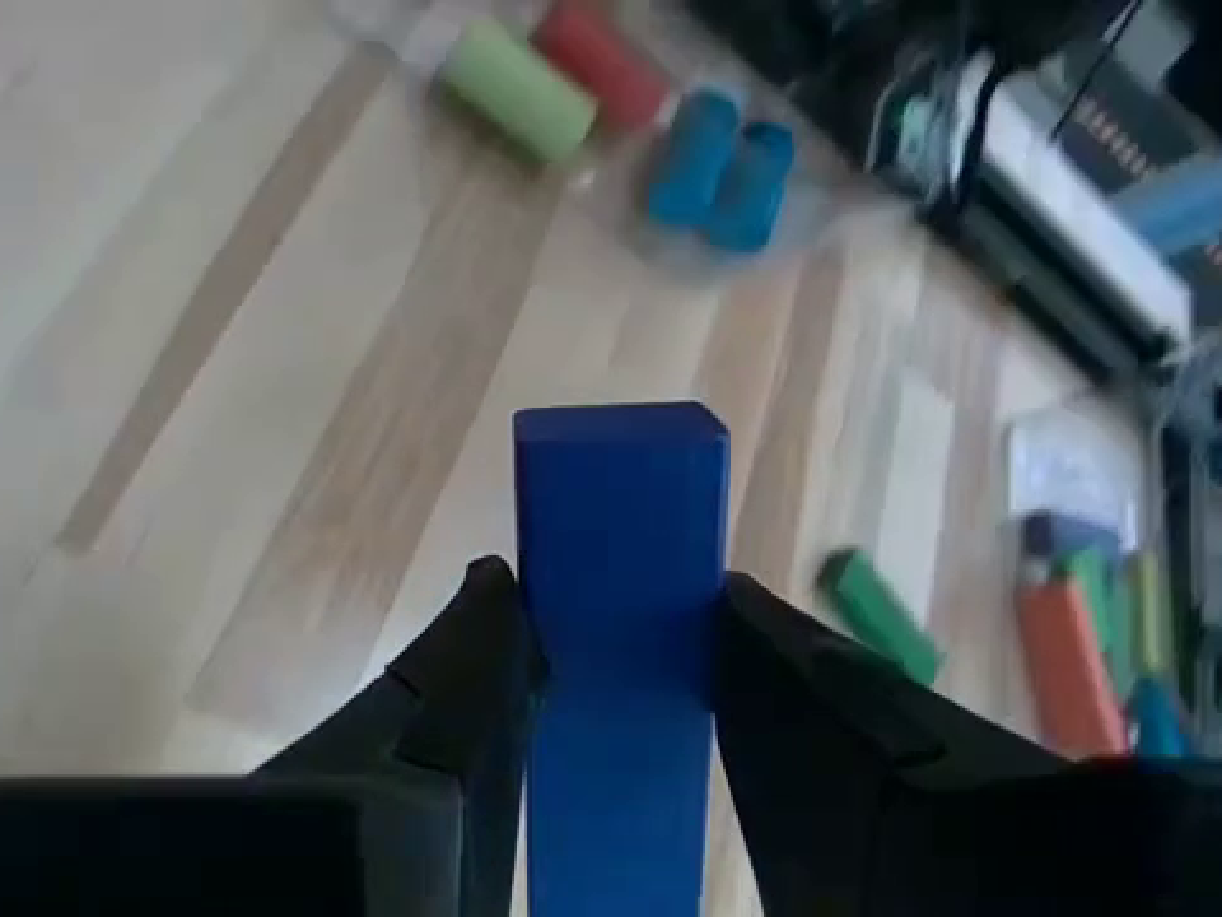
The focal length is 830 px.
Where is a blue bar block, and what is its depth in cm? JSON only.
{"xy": [619, 467], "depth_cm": 9.1}
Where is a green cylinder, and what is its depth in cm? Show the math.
Pixel: (502, 77)
Endpoints: (496, 120), (543, 60)
Apparent size = sqrt((543 - 496)^2 + (120 - 60)^2) = 76 px
Actual size: about 2.9 cm
Distance = focal length * actual size / apparent size = 830 * 2.9 / 76 = 31.7 cm
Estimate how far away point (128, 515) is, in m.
0.241
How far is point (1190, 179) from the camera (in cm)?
171.3
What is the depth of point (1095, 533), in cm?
47.5
